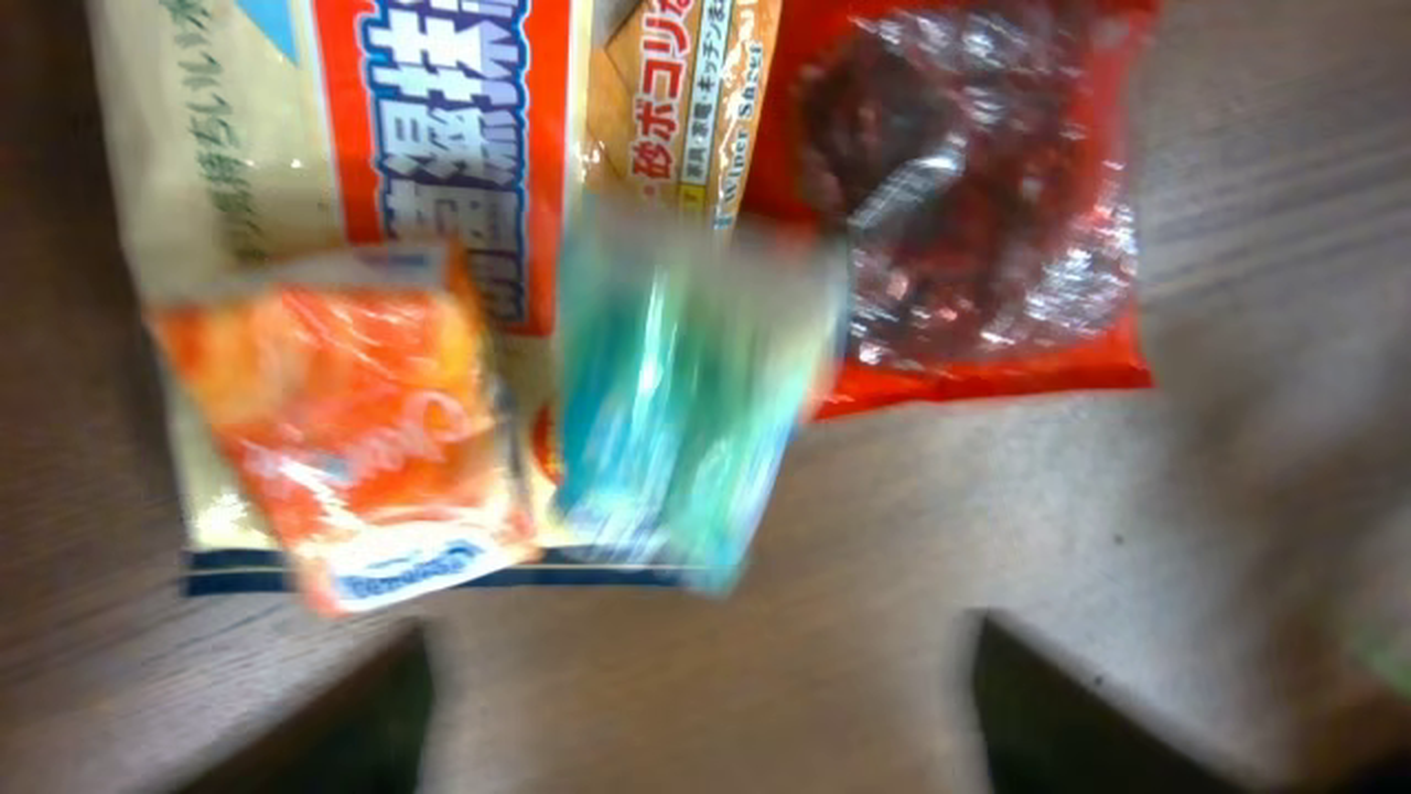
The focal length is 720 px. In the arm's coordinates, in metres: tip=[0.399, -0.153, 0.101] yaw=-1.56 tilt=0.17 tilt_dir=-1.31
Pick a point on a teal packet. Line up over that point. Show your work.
Teal packet: at (697, 316)
Going straight down, the gripper lands at: (660, 465)
Offset right in the image ≈ 0.008 m
Offset up in the image ≈ 0.028 m
Image right, in the arm's axes = (cos(yaw), sin(yaw)) = (cos(-1.56), sin(-1.56)) = (0.011, -1.000)
Image up, in the arm's axes = (-sin(yaw), cos(yaw)) = (1.000, 0.011)
Move = offset right × image right + offset up × image up = 0.008 × (0.011, -1.000) + 0.028 × (1.000, 0.011) = (0.028, -0.008) m
Target = tip + move = (0.399, -0.153) + (0.028, -0.008) = (0.427, -0.161) m
Distance to move = √(0.028² + (-0.008)²) = 0.029 m
Lined up already (within 0.02 m)? 0.029 ≥ 0.02, so no
